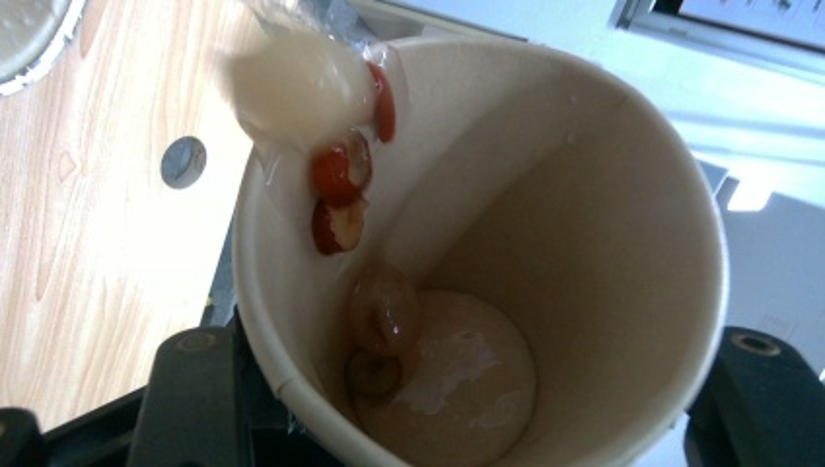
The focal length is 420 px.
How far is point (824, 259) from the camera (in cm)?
151.9
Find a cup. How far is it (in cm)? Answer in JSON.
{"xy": [608, 203], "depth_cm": 9.7}
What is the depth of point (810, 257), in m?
1.53
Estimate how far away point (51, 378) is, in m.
0.34
